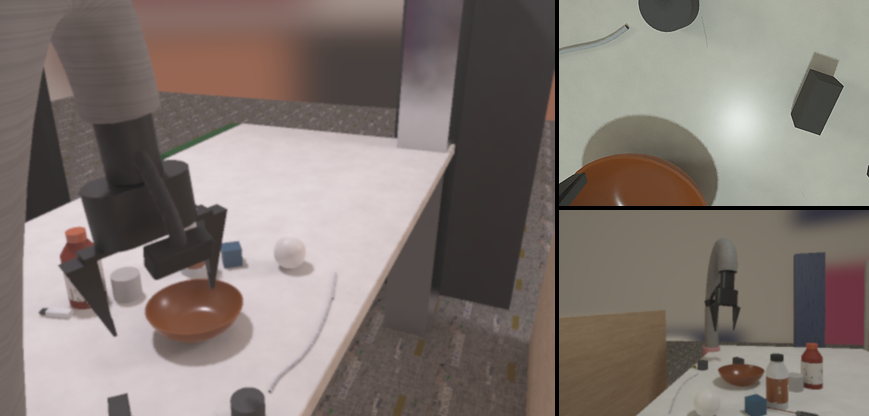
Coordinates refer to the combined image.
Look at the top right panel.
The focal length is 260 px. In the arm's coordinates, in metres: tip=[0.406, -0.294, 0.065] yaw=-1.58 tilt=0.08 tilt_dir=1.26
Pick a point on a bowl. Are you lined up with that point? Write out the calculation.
Bowl: pixel (637, 189)
Going straight down, the gripper lands at: (742, 76)
Error right in the image ≈ -0.110 m
Error up in the image ≈ -0.120 m
Image right, in the arm's axes = (cos(yaw), sin(yaw)) = (cos(-1.58), sin(-1.58)) = (-0.009, -1.000)
Image up, in the arm's axes = (-sin(yaw), cos(yaw)) = (1.000, -0.009)
Move = error right × image right + error up × image up = -0.110 × (-0.009, -1.000) + (-0.120) × (1.000, -0.009) = (-0.119, 0.111) m
New position = tip + move = (0.406, -0.294) + (-0.119, 0.111) = (0.287, -0.183) m
Length of the move = √((-0.119)² + 0.111²) = 0.163 m
Lined up (within 0.02 m)? 0.163 ≥ 0.02, so no
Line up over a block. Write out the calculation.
Block: pixel (816, 102)
Going straight down, the gripper lands at: (742, 76)
Error right in the image ≈ 0.059 m
Error up in the image ≈ -0.012 m
Image right, in the arm's axes = (cos(yaw), sin(yaw)) = (cos(-1.58), sin(-1.58)) = (-0.009, -1.000)
Image up, in the arm's axes = (-sin(yaw), cos(yaw)) = (1.000, -0.009)
Move = error right × image right + error up × image up = 0.059 × (-0.009, -1.000) + (-0.012) × (1.000, -0.009) = (-0.013, -0.059) m
New position = tip + move = (0.406, -0.294) + (-0.013, -0.059) = (0.393, -0.353) m
Length of the move = √((-0.013)² + (-0.059)²) = 0.060 m
Lined up before the move (within 0.02 m)? 0.060 ≥ 0.02, so no
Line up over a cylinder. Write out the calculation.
Cylinder: pixel (668, 4)
Going straight down, the gripper lands at: (742, 76)
Error right in the image ≈ -0.051 m
Error up in the image ≈ 0.064 m
Image right, in the arm's axes = (cos(yaw), sin(yaw)) = (cos(-1.58), sin(-1.58)) = (-0.009, -1.000)
Image up, in the arm's axes = (-sin(yaw), cos(yaw)) = (1.000, -0.009)
Move = error right × image right + error up × image up = -0.051 × (-0.009, -1.000) + 0.064 × (1.000, -0.009) = (0.064, 0.050) m
New position = tip + move = (0.406, -0.294) + (0.064, 0.050) = (0.470, -0.244) m
Length of the move = √(0.064² + 0.050²) = 0.081 m
Lined up before the move (within 0.02 m)? 0.081 ≥ 0.02, so no
